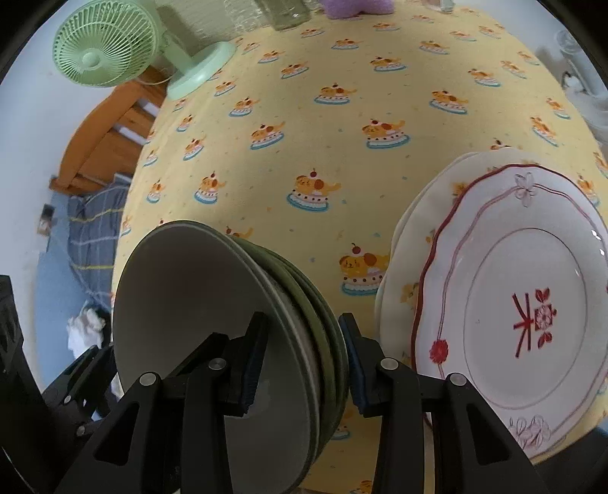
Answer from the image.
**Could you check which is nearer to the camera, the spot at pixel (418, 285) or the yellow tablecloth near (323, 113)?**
The spot at pixel (418, 285)

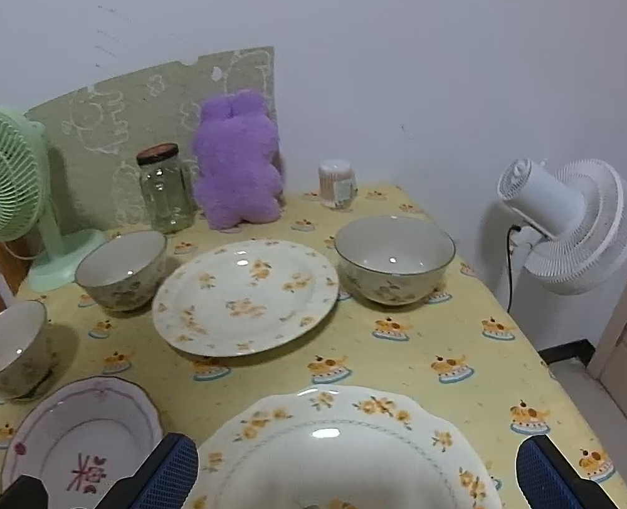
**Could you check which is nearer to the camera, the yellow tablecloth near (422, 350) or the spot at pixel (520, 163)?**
The yellow tablecloth near (422, 350)

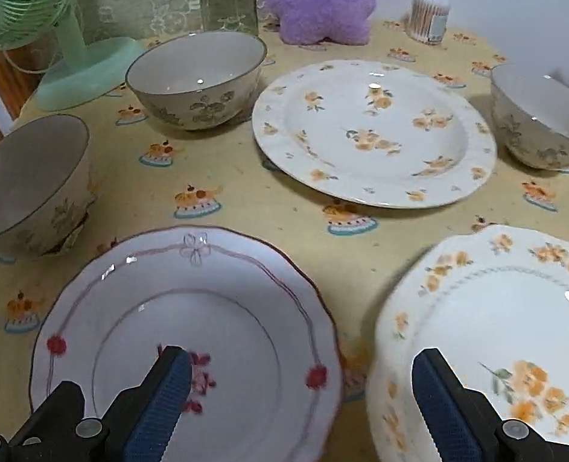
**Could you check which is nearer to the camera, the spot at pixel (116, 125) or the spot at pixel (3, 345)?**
The spot at pixel (3, 345)

